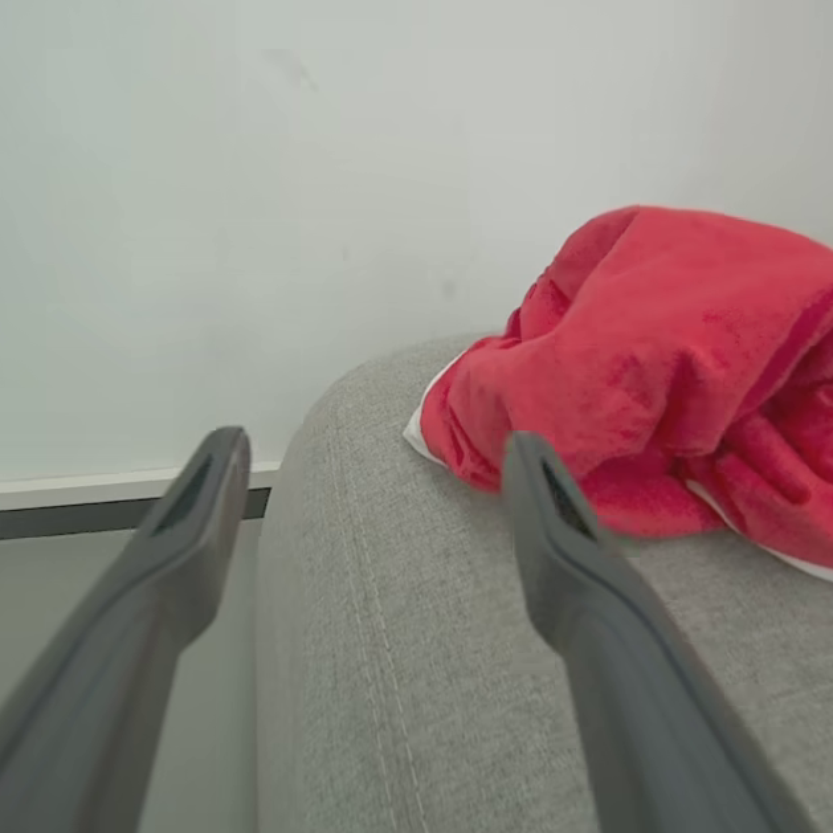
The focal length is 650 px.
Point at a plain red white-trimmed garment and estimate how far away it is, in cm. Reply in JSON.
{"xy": [715, 382], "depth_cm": 14.7}
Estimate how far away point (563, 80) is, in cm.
48.5
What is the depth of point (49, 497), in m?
0.611
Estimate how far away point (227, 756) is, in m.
0.482
